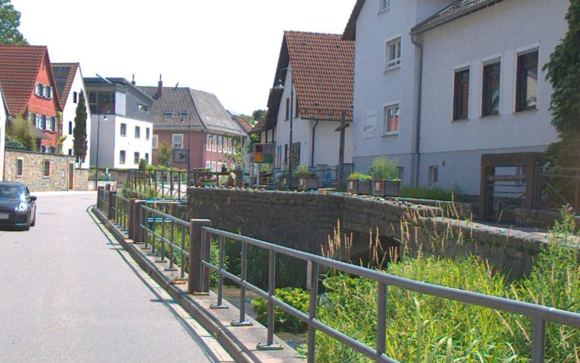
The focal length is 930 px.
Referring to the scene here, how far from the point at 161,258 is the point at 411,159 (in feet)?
62.9

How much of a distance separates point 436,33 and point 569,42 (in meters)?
12.8

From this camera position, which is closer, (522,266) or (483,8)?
(522,266)

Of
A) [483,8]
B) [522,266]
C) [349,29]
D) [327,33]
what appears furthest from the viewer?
[327,33]

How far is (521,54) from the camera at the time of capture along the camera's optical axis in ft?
98.1

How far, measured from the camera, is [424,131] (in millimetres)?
37579

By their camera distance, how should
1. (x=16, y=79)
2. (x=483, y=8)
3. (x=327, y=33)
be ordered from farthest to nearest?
(x=16, y=79) > (x=327, y=33) > (x=483, y=8)

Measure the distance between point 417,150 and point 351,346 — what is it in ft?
101

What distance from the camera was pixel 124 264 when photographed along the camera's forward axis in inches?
808

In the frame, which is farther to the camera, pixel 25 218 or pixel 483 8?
pixel 483 8

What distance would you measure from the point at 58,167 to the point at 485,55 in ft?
167

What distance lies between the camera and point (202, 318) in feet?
39.9

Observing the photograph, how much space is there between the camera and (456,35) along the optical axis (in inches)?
1368

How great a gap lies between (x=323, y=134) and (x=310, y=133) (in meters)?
0.79

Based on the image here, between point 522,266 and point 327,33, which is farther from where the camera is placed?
point 327,33

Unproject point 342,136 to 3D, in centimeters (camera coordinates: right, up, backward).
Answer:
(256, 208, -4567)

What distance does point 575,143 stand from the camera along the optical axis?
77.1 ft

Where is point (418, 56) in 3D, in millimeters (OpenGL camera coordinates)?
(5180, 4795, -38138)

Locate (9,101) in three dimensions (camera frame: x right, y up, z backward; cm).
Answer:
(-2297, 627, -7591)

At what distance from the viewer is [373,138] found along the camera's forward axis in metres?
42.9

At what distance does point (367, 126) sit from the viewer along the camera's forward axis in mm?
43788

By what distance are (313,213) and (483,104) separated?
41.5 ft

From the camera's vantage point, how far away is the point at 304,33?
56775 millimetres
